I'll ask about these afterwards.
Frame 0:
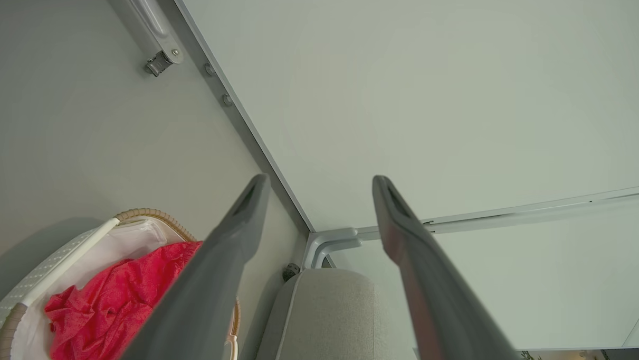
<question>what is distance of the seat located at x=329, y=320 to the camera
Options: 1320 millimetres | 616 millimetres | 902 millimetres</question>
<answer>616 millimetres</answer>
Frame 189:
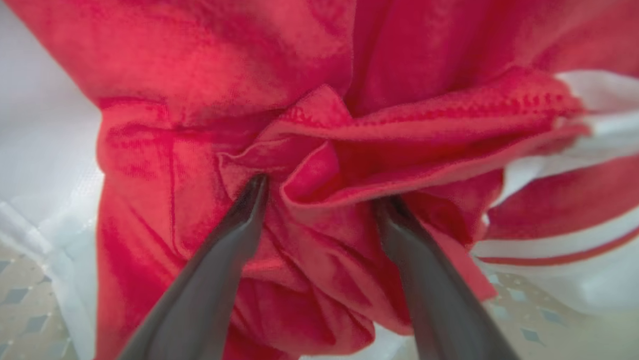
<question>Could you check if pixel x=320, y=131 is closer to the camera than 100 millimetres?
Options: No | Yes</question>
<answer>Yes</answer>
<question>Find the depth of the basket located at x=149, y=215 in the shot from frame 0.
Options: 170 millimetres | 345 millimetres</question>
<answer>345 millimetres</answer>
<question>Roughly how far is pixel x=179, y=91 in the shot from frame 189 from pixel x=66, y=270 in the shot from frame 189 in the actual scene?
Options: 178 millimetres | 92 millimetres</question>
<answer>92 millimetres</answer>
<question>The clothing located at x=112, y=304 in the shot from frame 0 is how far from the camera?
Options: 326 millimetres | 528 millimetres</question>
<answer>326 millimetres</answer>
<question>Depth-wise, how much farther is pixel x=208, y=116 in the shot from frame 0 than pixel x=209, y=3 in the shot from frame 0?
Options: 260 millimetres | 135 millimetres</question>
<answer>135 millimetres</answer>
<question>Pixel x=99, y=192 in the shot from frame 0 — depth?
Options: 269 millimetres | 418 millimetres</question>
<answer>418 millimetres</answer>
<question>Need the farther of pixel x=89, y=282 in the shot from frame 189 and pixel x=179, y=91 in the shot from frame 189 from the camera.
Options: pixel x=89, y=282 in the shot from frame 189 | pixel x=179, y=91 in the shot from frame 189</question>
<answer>pixel x=89, y=282 in the shot from frame 189</answer>
